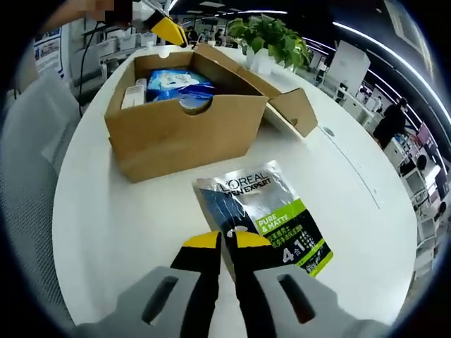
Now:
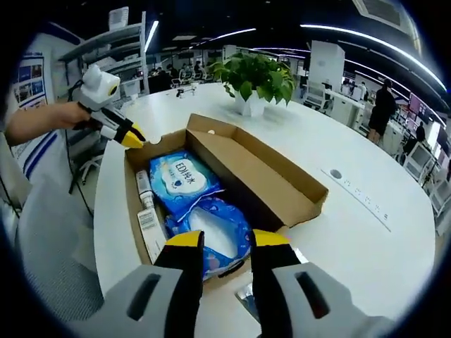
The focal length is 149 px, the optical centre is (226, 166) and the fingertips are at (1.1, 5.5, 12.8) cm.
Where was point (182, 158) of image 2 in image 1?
[183, 73]
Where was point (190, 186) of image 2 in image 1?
[183, 84]
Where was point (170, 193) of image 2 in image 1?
[163, 87]
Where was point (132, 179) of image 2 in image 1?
[132, 81]
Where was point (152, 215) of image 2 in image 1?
[140, 87]
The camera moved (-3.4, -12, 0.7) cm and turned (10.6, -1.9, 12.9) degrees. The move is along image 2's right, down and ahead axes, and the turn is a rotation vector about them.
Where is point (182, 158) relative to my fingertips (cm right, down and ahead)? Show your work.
Match in image 1: (183, 73)
Lens distortion: too large to triangulate
Depth by eye ≈ 32.9 cm
Right of the camera ≈ -9.9 cm
Down from the camera ≈ -1.9 cm
From the fingertips = (right, down, depth) - fingertips = (-9.9, -1.9, 32.9) - (1.1, 5.5, 12.8) = (-11.0, -7.4, 20.1) cm
Would closing now pinch that exact spot? no
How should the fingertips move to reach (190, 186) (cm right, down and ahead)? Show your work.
Match in image 1: (183, 84)
Lens distortion: too large to triangulate
Depth by eye ≈ 25.4 cm
Right of the camera ≈ -6.2 cm
Down from the camera ≈ 3.6 cm
From the fingertips = (right, down, depth) - fingertips = (-6.2, 3.6, 25.4) - (1.1, 5.5, 12.8) = (-7.3, -1.9, 12.6) cm
Would closing now pinch that exact spot? no
